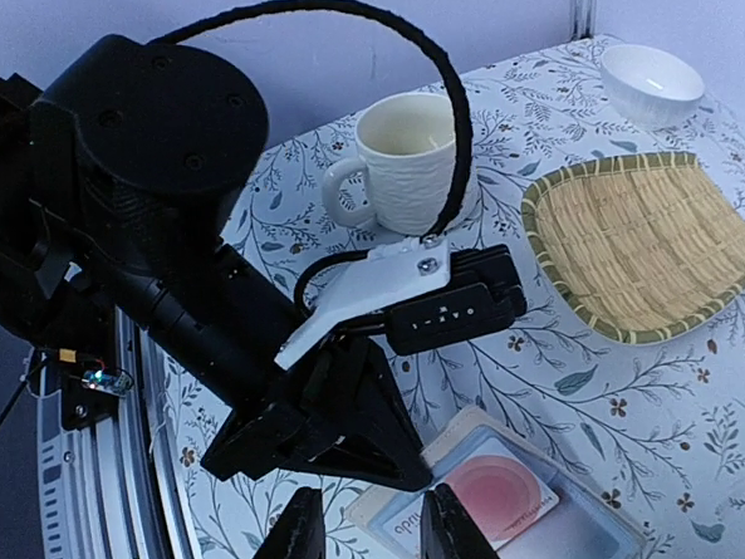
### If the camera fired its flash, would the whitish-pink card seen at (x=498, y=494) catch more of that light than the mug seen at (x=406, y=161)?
yes

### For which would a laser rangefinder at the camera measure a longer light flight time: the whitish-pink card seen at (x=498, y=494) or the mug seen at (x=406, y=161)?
the mug

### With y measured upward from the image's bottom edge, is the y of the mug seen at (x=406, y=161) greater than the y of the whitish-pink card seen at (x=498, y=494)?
yes

